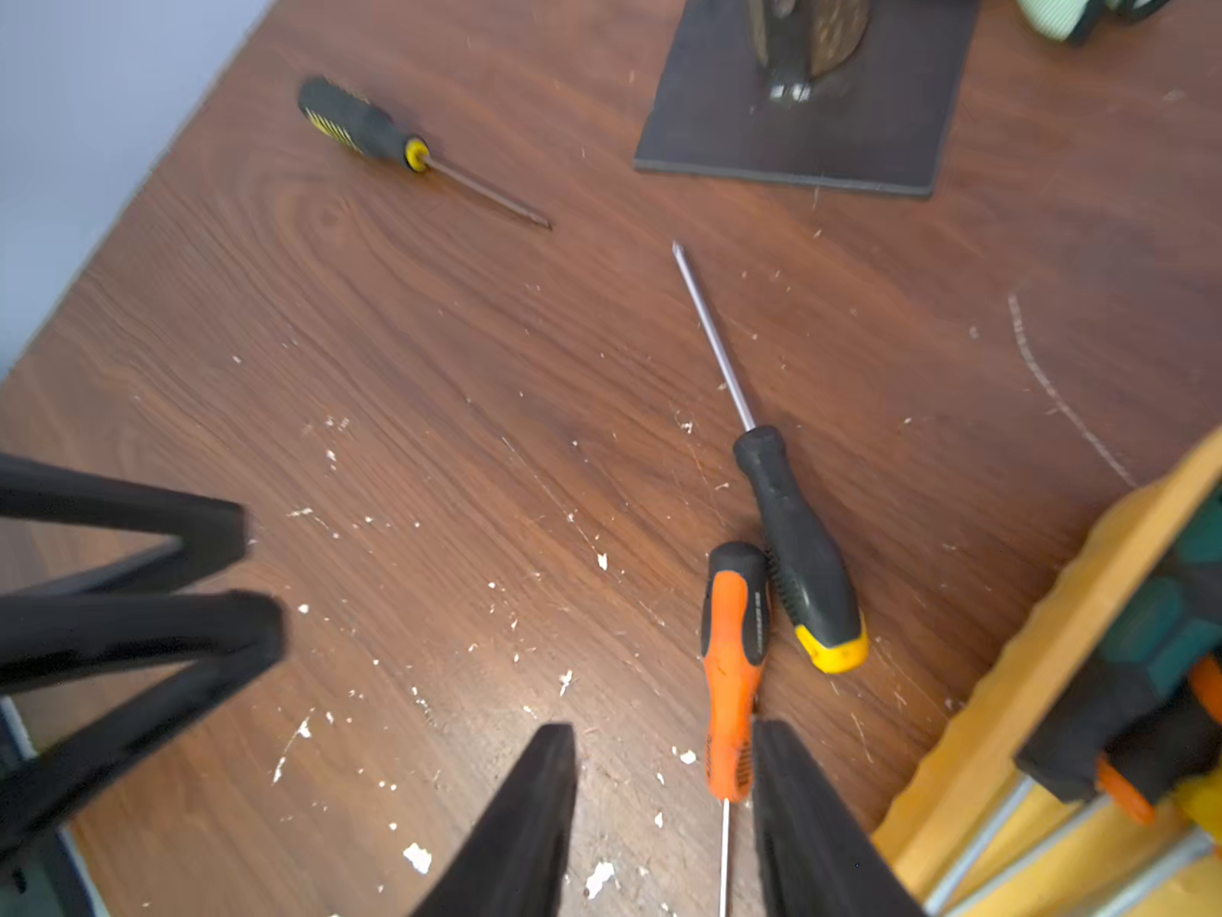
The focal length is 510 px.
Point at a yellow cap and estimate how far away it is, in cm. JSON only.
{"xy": [842, 656], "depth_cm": 17.5}
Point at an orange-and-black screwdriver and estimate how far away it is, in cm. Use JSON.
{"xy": [732, 675], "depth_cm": 18.4}
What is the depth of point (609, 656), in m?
0.218
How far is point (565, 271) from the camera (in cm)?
27.2
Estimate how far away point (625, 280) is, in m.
0.260
